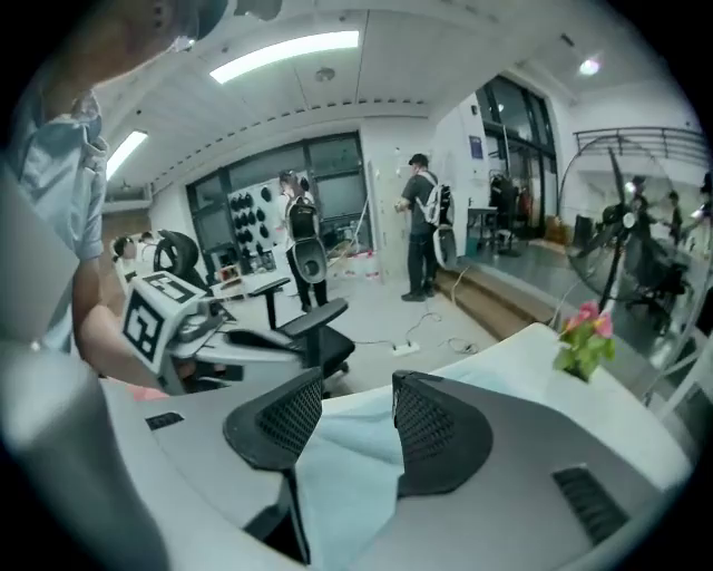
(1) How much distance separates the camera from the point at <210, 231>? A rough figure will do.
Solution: It's about 9 feet away.
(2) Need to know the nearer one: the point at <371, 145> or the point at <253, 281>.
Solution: The point at <371, 145> is in front.
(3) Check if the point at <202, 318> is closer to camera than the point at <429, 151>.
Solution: yes
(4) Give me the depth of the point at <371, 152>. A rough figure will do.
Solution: Maybe 7 feet.
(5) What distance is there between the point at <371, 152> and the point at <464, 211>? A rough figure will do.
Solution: Best guess: 6 feet.
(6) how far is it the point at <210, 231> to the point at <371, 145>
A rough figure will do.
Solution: About 11 feet.
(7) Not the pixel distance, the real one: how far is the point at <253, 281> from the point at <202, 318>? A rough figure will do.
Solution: They're about 11 feet apart.
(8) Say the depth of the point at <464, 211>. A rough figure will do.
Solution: I'd estimate 7 feet.
